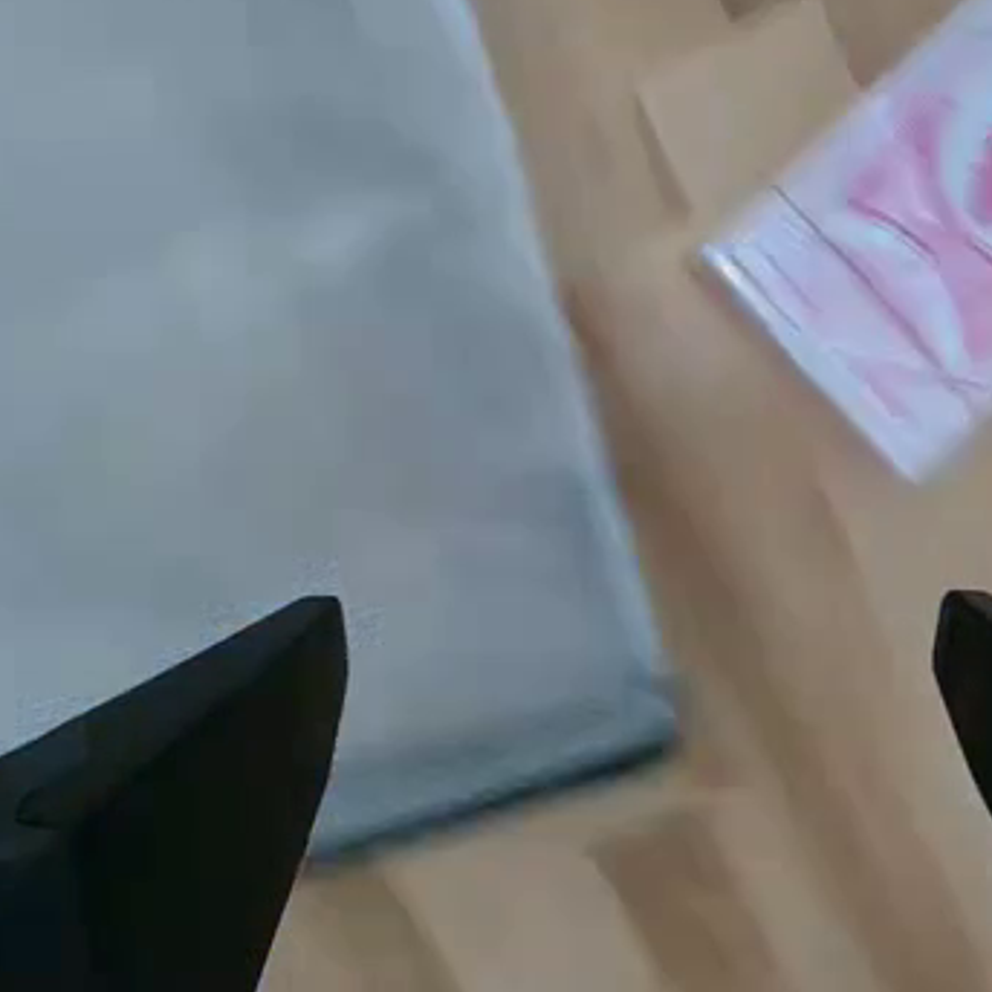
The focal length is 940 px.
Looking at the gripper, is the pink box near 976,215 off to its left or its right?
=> Right
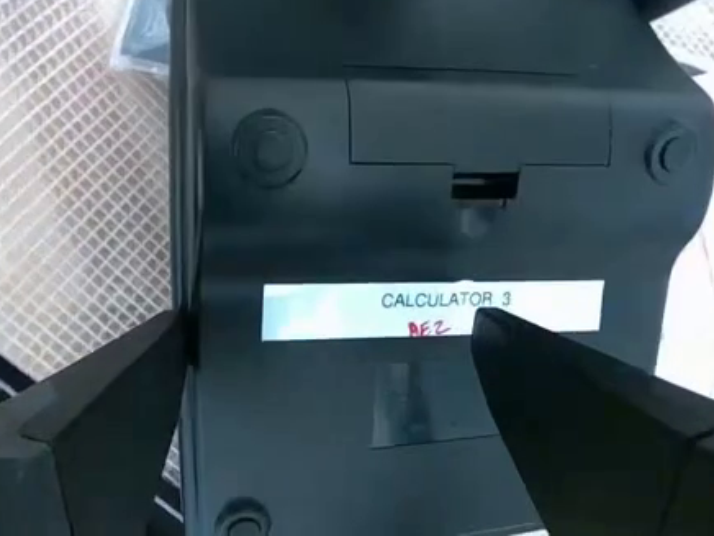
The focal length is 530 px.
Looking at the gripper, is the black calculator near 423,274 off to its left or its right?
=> Right
